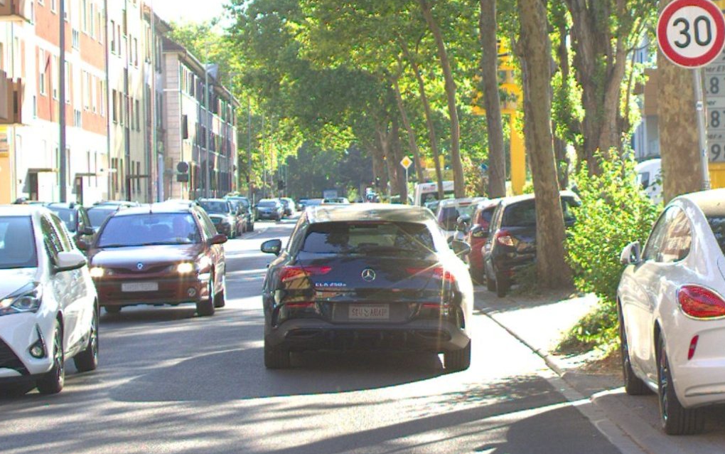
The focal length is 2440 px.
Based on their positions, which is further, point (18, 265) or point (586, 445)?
point (18, 265)

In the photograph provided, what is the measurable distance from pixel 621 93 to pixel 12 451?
49916 millimetres

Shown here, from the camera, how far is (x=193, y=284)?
31.1 metres

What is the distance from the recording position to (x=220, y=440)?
1571 centimetres

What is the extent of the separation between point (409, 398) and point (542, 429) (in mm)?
2439

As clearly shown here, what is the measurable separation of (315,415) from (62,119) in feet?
187

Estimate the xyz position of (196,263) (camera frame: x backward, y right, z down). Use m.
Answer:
(-31.57, -2.15, 0.47)

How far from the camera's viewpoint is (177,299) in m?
31.1

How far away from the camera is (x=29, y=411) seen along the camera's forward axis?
1856 centimetres

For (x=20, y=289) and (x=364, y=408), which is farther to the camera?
(x=20, y=289)

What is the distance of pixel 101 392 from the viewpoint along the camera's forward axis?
1973cm

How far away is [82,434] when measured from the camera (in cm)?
1634

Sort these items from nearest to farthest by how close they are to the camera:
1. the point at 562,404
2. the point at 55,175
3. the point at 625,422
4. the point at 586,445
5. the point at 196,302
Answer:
the point at 586,445, the point at 625,422, the point at 562,404, the point at 196,302, the point at 55,175

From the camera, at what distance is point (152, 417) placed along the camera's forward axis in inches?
686

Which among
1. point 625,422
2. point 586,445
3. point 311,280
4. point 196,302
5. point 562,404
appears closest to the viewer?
point 586,445

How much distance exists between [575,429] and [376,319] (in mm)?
3685

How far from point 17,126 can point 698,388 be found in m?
48.0

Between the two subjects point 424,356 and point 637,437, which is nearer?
point 637,437

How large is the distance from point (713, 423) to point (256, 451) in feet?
9.23

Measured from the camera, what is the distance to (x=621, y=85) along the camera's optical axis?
6430 cm

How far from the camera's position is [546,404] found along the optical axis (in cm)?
1835

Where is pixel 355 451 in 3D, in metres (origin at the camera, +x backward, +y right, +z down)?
(-15.14, -0.04, 1.39)

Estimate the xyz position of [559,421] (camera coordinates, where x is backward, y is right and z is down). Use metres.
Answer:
(-17.01, 1.38, 1.35)
